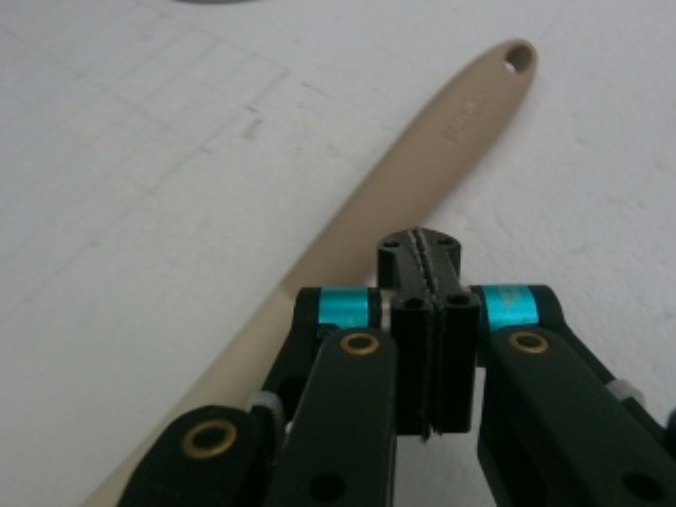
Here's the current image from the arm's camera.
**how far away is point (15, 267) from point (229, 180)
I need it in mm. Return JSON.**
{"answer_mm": 71}

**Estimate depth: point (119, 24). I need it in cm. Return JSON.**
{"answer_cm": 21.6}

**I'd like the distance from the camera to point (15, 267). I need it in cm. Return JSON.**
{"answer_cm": 15.0}

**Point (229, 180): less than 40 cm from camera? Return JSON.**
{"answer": true}

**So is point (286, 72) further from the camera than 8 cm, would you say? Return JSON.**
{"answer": true}

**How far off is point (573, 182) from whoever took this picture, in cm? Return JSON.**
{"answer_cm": 13.6}

